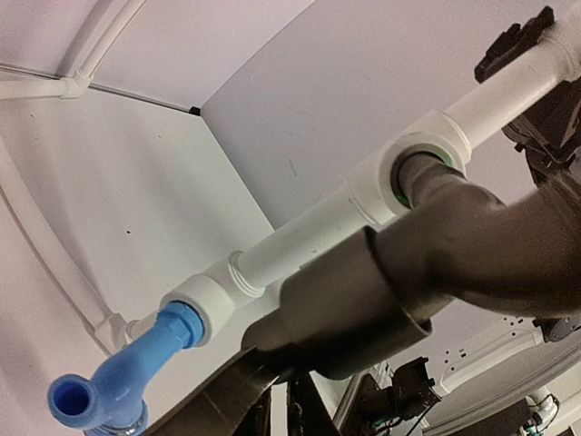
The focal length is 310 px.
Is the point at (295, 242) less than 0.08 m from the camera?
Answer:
no
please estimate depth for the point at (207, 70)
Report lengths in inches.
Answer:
26.5 in
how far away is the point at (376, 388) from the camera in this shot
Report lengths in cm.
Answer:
53.9 cm
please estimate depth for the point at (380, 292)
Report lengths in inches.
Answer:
2.9 in
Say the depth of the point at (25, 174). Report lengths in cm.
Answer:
27.3 cm
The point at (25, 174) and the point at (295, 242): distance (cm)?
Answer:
33.0 cm
